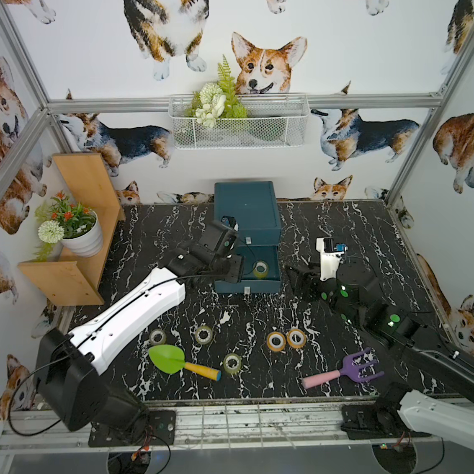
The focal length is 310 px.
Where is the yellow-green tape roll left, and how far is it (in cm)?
(158, 337), 89.9 cm
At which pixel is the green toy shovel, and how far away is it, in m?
(170, 358), 0.846 m
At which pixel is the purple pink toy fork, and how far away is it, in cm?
(352, 369), 83.9 cm
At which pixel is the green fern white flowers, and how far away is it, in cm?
(213, 101), 80.6 cm
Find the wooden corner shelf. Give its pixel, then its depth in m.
(73, 279), 0.839 m
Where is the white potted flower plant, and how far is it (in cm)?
(61, 222), 88.8 cm
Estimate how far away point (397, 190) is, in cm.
121.3
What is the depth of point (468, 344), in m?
0.901
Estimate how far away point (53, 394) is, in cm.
44.1
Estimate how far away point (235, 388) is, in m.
0.813
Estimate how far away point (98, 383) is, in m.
0.432
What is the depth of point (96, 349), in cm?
42.7
